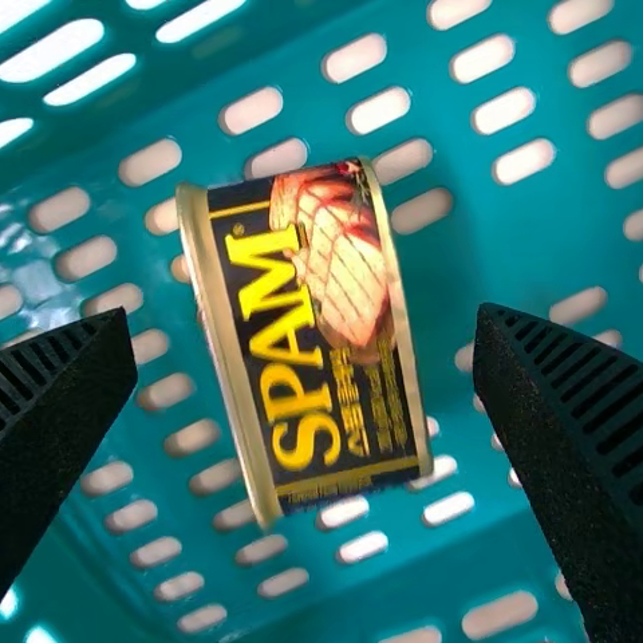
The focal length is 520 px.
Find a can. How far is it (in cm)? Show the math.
Location: (291, 257)
Endpoints: (274, 178), (343, 494)
Size in the image = √((343 - 274)² + (494 - 178)²) = 323 px
Real size ≈ 8.5 cm
Depth = focal length · real size / size in the image = 520 · 8.5 / 323 = 13.7 cm
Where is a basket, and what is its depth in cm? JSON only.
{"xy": [568, 154], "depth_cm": 17.7}
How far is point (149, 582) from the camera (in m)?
0.207
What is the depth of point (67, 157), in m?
0.172
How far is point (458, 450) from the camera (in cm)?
19.9
